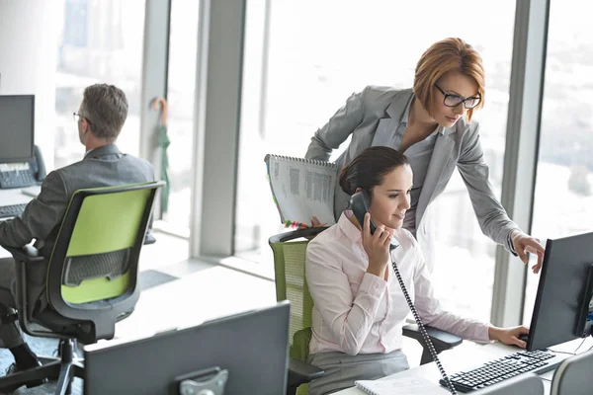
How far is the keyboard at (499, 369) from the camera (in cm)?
229.9
